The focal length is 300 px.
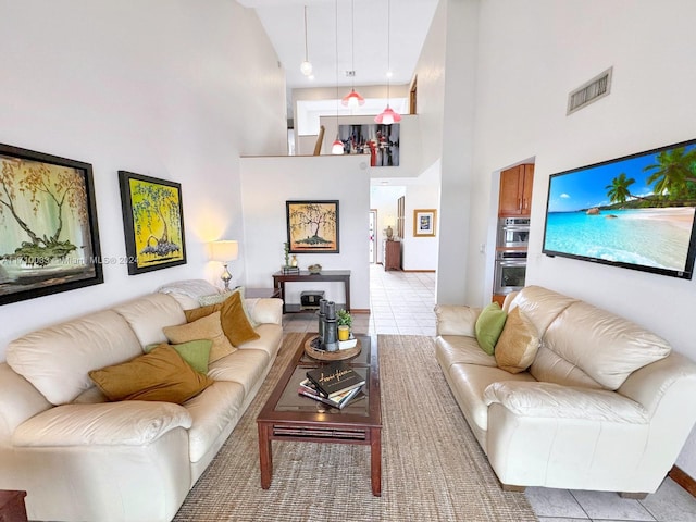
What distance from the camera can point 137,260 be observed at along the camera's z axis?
2.44 m

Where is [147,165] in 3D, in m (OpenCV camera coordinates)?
(-1.73, -0.82, 2.55)

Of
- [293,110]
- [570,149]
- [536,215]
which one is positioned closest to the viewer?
[570,149]

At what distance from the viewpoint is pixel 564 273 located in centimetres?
252

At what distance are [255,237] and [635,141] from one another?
4306 mm

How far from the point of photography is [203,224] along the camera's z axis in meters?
3.46

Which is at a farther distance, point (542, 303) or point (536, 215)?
point (536, 215)

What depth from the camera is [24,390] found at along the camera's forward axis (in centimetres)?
137

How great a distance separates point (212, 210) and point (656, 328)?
161 inches

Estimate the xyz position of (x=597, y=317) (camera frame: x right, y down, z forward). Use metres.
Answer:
(1.53, 0.34, 1.82)

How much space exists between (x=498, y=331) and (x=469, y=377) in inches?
21.7

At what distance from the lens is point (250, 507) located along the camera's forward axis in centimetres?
155

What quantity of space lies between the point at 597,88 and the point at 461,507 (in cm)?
285

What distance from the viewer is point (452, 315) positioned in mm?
2777

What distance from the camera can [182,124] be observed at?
9.83 feet

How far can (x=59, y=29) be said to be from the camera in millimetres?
1787

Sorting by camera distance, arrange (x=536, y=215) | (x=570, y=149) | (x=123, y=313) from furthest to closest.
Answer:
(x=536, y=215)
(x=570, y=149)
(x=123, y=313)

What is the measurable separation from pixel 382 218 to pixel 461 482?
9.00m

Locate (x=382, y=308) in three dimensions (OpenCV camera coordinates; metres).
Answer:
(0.60, 0.82, 5.17)

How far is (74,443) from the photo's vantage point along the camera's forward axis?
4.18 feet

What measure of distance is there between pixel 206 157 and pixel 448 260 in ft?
11.9

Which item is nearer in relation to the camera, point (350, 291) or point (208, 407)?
point (208, 407)
